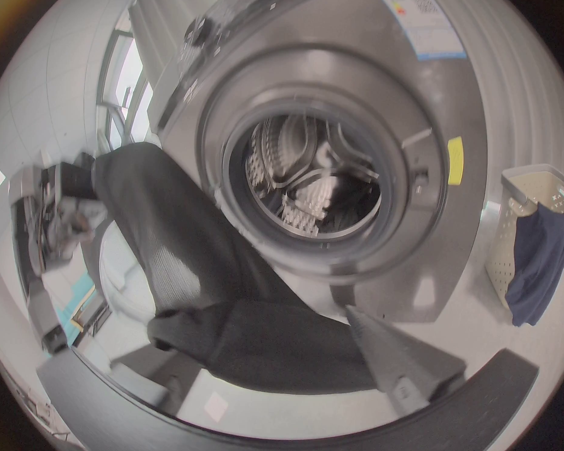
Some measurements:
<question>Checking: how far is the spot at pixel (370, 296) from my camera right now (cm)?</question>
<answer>That's 32.6cm.</answer>
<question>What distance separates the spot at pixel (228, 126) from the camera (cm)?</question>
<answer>23.2cm, roughly.</answer>
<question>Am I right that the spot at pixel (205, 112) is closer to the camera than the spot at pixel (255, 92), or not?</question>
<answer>no</answer>
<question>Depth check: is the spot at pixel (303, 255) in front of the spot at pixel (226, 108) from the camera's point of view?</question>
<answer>no</answer>
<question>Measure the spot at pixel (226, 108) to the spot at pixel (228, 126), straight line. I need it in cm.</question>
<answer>Close to 3.0cm.</answer>
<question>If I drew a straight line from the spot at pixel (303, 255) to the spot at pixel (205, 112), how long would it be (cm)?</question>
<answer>Somewhere around 35.1cm.</answer>
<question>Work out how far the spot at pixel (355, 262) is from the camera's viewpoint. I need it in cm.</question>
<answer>28.9cm.</answer>
